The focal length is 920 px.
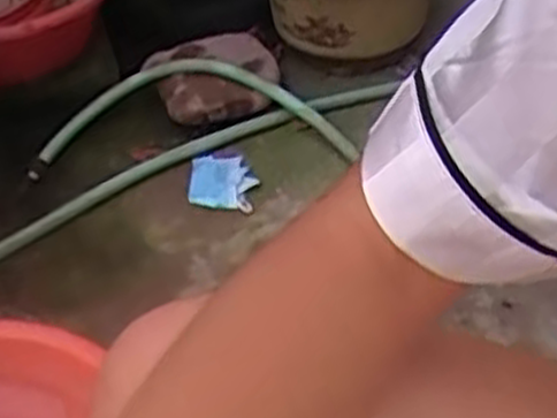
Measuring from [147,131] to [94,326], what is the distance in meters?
0.321

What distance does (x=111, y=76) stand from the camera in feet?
4.170

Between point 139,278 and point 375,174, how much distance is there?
0.783 meters

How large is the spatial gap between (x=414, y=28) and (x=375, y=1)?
115 millimetres

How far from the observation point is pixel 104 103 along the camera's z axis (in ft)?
4.138

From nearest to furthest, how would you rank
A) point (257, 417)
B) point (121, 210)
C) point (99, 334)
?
point (257, 417)
point (99, 334)
point (121, 210)

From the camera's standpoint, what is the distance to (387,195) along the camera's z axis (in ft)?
1.011

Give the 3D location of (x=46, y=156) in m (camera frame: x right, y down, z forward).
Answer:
(-0.309, -0.071, 1.207)

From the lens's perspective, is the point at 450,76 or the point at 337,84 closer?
the point at 450,76

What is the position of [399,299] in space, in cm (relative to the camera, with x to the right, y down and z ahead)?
(4.1, 3.1, 31.5)

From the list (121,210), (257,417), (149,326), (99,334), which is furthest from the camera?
(121,210)

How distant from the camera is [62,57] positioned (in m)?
1.245

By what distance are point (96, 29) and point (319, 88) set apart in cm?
33.7

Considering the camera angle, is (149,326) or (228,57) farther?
(228,57)

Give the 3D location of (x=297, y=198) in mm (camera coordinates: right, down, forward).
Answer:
(24, -13, 1170)

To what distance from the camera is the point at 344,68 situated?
1.331 m

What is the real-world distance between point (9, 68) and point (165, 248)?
1.129 feet

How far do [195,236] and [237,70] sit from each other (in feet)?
0.894

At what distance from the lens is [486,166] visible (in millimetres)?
289

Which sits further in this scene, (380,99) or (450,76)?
(380,99)

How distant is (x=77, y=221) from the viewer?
1.124 m

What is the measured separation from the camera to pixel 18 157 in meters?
1.180

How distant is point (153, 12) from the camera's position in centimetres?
131.4
